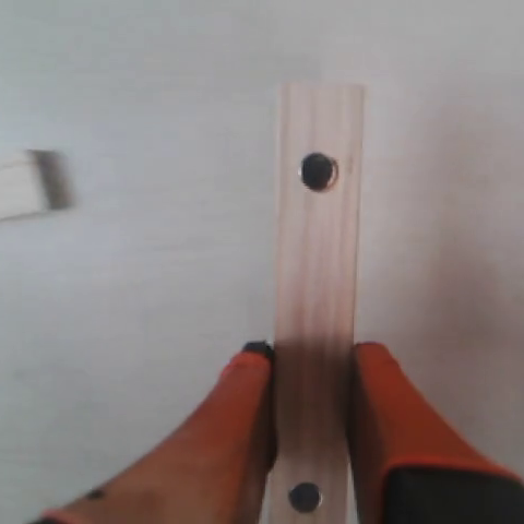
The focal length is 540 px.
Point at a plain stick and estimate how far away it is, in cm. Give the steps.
Pixel: (13, 189)
Edge pixels: (11, 154), (22, 218)
Span in pixels = √((22 - 11)² + (218 - 154)²) = 65 px
Actual span ≈ 1.9 cm
Depth = focal length · actual span / span in pixels = 540 · 1.9 / 65 = 15.8 cm
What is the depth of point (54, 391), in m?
0.17
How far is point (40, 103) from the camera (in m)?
0.15
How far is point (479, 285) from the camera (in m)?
0.15
